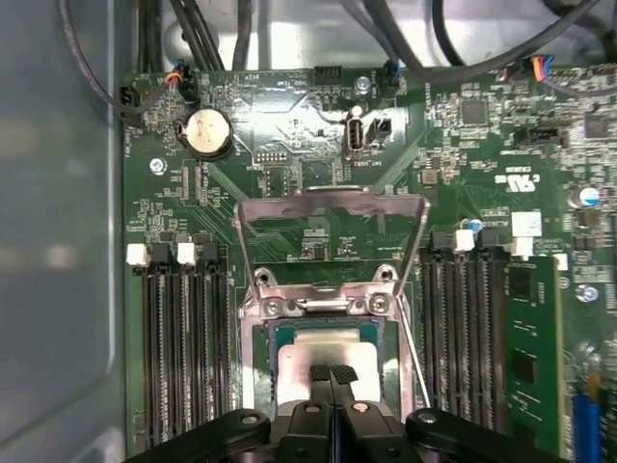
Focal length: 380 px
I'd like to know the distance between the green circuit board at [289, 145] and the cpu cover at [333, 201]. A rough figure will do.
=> ~0.07 metres
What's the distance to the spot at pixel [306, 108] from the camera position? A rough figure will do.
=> ~0.18 metres
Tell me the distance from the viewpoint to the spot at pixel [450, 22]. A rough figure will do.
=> ~0.19 metres
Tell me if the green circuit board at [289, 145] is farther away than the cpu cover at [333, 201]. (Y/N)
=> Y
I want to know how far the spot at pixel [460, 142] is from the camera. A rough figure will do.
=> ~0.18 metres
